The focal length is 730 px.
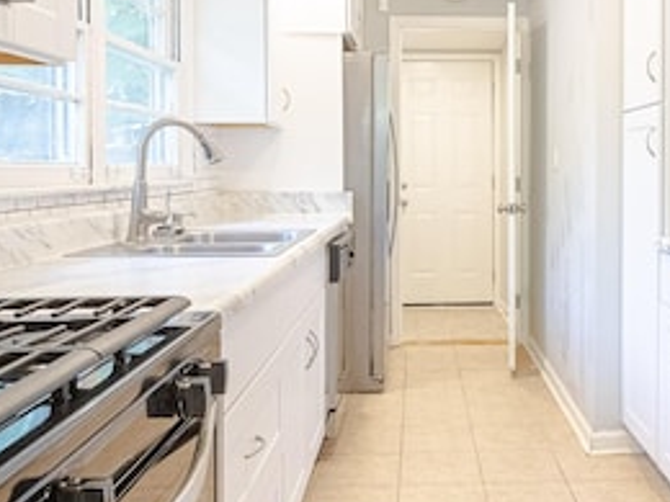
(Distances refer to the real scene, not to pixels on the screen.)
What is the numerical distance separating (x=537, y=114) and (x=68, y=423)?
4.03 metres

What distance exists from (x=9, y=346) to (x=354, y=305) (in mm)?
2846

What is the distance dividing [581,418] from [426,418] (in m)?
0.70

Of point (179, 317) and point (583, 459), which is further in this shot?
point (583, 459)

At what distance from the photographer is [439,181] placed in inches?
236

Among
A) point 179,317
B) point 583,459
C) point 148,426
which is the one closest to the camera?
point 148,426

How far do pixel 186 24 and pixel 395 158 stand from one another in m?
1.27

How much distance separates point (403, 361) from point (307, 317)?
202 centimetres

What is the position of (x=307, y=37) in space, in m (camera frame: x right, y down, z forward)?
(-0.11, -1.08, 3.67)

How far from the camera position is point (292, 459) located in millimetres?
2194

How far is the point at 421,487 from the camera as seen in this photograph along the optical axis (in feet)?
8.80

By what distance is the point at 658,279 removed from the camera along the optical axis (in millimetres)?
2349

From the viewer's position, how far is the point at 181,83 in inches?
133

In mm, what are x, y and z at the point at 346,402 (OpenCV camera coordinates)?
(89, 722, 3679)

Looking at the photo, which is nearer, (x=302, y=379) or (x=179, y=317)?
(x=179, y=317)

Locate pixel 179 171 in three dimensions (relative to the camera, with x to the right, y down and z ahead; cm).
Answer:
(-64, -36, 329)

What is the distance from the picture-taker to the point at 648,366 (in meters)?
2.50

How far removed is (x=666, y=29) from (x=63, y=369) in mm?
2136

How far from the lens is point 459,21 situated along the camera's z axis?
14.5 feet

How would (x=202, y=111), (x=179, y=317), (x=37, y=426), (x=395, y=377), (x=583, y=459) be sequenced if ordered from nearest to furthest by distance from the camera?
(x=37, y=426), (x=179, y=317), (x=583, y=459), (x=202, y=111), (x=395, y=377)

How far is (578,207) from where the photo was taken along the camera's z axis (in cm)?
315

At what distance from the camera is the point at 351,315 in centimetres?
375
